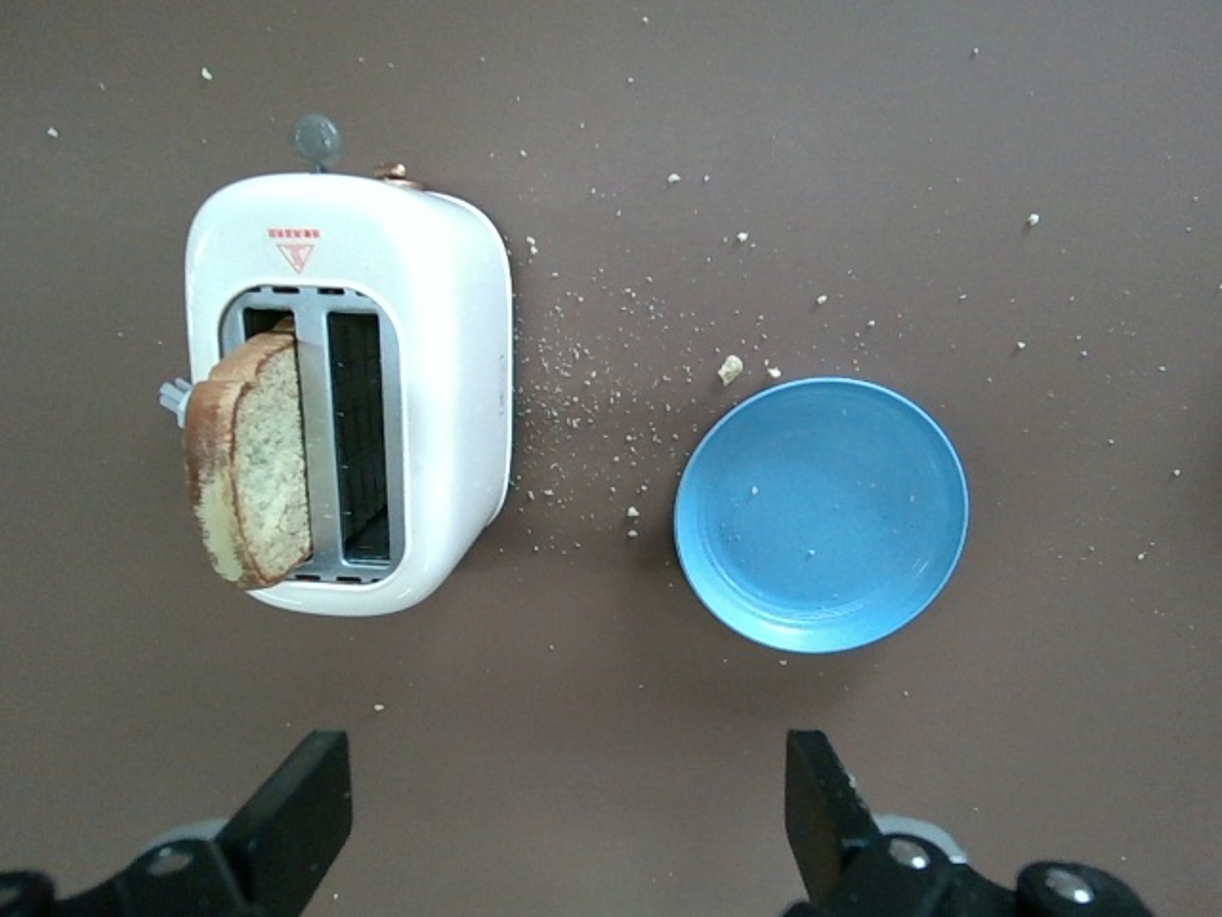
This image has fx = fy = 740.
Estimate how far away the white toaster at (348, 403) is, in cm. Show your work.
Real size ≈ 21.5 cm
Opposite edges: (348, 176), (348, 614)
Apparent size = 614 - 176 = 438 px
Depth = focal length · real size / apparent size = 740 · 21.5 / 438 = 36.3 cm
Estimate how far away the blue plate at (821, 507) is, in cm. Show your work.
Real size ≈ 19.7 cm
Opposite edges: (674, 515), (967, 515)
Apparent size = 967 - 674 = 293 px
Depth = focal length · real size / apparent size = 740 · 19.7 / 293 = 49.8 cm
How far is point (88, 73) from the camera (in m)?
0.47
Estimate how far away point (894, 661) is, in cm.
55.3
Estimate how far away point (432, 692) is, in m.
0.58
